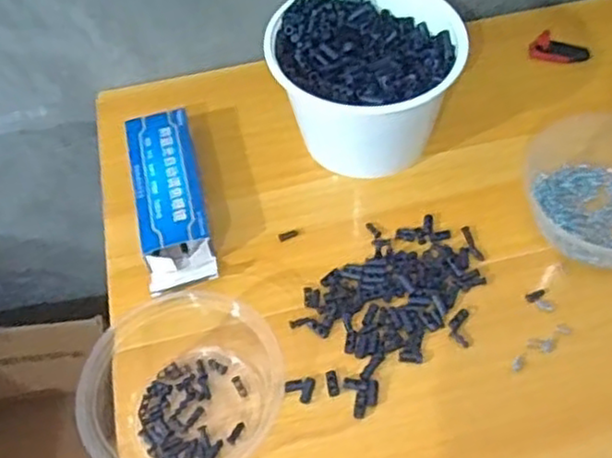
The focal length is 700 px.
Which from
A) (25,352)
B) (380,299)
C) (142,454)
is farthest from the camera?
(25,352)

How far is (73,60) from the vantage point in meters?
0.690

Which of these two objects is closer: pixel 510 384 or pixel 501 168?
pixel 510 384

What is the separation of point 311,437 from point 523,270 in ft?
0.719

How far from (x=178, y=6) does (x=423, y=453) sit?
1.506 feet

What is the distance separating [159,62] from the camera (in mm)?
718

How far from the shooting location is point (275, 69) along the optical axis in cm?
56.2

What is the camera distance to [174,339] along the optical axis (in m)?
0.551

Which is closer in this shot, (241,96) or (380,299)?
(380,299)

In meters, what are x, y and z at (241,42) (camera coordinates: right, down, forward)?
(-0.067, -0.194, 0.722)

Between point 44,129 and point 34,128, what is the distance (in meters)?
0.010

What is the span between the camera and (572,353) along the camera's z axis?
1.724 ft

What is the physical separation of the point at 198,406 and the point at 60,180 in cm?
39.4

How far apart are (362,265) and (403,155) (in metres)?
0.112

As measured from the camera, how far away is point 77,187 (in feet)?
2.661

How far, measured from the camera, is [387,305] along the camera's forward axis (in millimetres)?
557

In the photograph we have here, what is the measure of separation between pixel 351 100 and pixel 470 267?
0.168m

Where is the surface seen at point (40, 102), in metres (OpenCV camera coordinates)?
(-0.272, -0.130, 0.723)

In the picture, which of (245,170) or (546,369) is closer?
(546,369)

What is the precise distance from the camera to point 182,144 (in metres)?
0.637

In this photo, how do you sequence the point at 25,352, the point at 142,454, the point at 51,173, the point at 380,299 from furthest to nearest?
the point at 25,352
the point at 51,173
the point at 380,299
the point at 142,454

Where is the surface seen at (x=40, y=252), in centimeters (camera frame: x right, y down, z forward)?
(-33.6, 3.0, 90.3)

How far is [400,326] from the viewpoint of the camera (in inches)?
21.47
